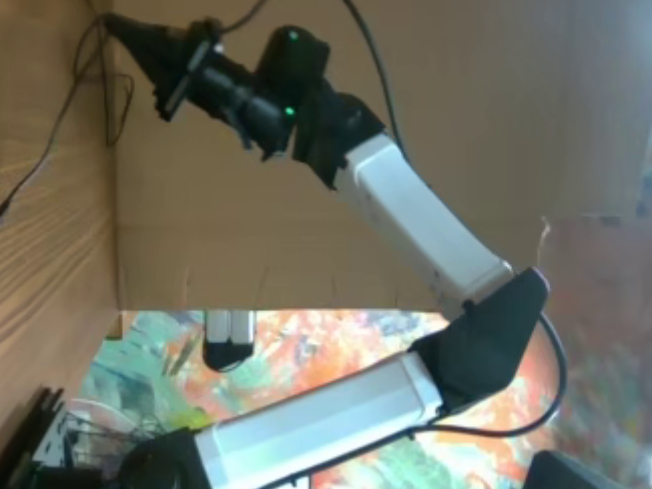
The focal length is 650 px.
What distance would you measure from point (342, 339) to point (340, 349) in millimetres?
41

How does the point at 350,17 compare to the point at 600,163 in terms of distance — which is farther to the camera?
the point at 600,163

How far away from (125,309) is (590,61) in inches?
30.24

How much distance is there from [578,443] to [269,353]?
125.6 cm

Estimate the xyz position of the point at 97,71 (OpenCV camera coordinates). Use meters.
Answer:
(-0.291, -0.222, 0.794)

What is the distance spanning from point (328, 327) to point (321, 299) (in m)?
1.546

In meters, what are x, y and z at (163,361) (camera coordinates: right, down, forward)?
(-0.644, 0.465, 2.511)

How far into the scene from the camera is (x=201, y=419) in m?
2.560

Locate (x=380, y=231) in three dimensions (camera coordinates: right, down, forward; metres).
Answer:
(0.048, -0.012, 0.628)

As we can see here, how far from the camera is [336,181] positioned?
64.2cm

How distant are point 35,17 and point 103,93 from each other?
0.279 meters

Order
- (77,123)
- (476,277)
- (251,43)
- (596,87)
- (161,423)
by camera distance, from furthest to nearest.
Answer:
(161,423) > (596,87) > (251,43) > (77,123) > (476,277)

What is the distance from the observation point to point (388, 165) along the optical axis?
618mm

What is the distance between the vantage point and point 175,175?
937 millimetres

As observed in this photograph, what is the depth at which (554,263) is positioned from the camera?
2.549 meters

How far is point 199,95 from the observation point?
612 mm

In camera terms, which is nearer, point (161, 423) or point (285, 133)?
point (285, 133)

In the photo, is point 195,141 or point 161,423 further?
point 161,423

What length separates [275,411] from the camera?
0.515 metres

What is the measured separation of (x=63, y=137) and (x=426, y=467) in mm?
2366

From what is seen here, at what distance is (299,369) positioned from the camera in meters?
2.557

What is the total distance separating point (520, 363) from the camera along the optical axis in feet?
1.781

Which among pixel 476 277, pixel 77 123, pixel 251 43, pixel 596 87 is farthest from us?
pixel 596 87
